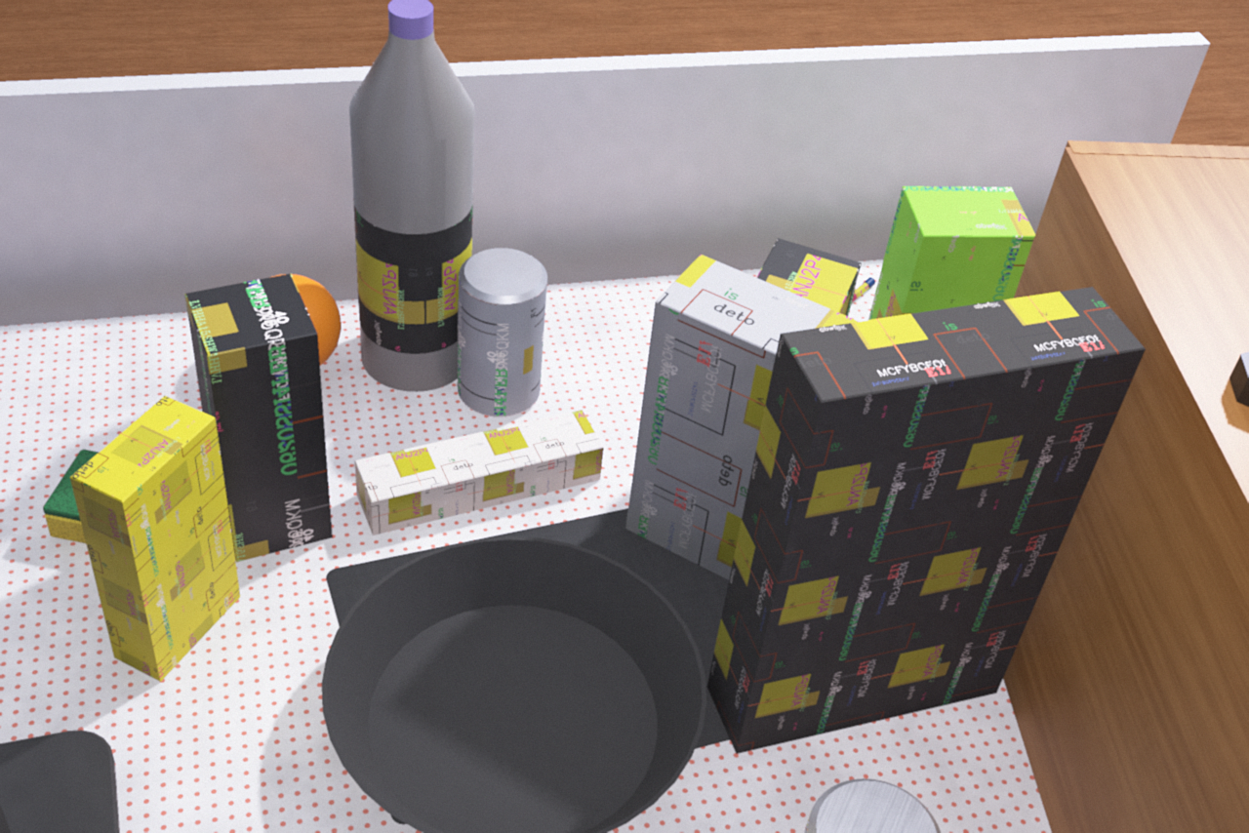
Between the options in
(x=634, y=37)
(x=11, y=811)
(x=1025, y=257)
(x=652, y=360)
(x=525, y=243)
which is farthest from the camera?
(x=634, y=37)

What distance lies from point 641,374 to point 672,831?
42.1 cm

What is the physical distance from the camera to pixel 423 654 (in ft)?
3.229

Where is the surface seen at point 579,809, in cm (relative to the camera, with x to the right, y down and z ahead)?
(-2.8, 24.2, 90.9)

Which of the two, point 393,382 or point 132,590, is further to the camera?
point 393,382

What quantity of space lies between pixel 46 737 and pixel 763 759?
0.447 meters

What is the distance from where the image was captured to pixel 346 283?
51.40 inches

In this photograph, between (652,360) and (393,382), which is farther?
(393,382)

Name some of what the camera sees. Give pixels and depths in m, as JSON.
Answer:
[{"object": "pan", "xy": [513, 691], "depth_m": 0.969}]

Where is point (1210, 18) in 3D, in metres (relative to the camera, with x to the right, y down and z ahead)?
(1.233, -0.839, 3.111)

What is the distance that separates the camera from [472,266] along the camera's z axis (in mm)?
1101

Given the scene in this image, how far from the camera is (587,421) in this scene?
3.656 ft

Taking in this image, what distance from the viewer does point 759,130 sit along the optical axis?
4.241 feet

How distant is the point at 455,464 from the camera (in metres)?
1.070

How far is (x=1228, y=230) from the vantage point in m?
0.871

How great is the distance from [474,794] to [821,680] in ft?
0.741

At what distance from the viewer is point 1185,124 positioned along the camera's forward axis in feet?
9.129

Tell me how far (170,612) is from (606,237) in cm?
56.3
